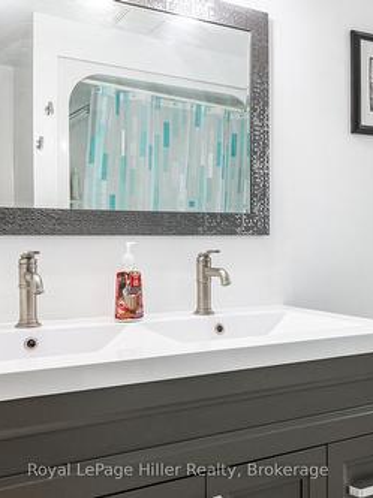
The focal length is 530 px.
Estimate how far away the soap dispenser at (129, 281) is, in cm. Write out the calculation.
Opposite edges: (129, 242), (129, 320)
Real span ~ 20.8 cm
Apparent span = 320 - 242 = 78 px
Depth = focal length * real span / apparent span = 530 * 20.8 / 78 = 141.3 cm
